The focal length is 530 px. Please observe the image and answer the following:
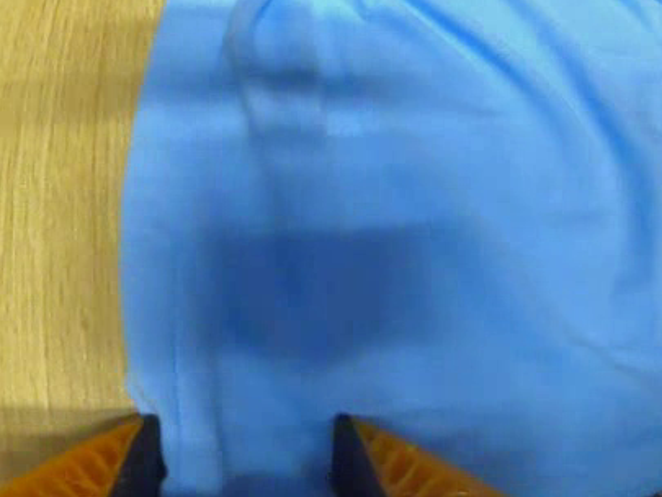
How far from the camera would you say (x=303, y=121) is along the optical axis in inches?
7.00

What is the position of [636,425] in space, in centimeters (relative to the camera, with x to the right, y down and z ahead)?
(11.6, 7.5, 16.0)

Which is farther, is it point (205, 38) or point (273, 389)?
point (205, 38)

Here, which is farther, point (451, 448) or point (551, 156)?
point (551, 156)

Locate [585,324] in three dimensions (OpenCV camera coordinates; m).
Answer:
(0.092, 0.031, 0.170)

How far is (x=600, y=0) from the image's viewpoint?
0.23m

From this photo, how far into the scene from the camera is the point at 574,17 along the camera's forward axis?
22.3cm

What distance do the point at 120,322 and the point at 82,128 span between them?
0.08 m

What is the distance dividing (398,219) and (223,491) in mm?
111

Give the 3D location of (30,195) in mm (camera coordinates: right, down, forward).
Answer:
(-102, -20, 157)

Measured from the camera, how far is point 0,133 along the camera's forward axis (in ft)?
0.53

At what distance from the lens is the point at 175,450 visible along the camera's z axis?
139 millimetres

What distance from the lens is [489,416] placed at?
0.16m

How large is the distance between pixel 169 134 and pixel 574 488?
7.87 inches

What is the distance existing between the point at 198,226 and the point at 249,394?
0.06 meters

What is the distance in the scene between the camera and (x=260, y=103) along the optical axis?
0.581 feet

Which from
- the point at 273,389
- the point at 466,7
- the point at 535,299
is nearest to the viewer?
the point at 273,389

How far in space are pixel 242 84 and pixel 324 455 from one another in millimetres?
145

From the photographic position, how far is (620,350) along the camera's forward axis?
16.9 centimetres

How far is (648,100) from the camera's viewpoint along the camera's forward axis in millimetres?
211

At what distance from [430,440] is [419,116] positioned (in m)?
0.13

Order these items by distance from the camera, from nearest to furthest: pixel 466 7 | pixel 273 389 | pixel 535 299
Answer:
pixel 273 389, pixel 535 299, pixel 466 7
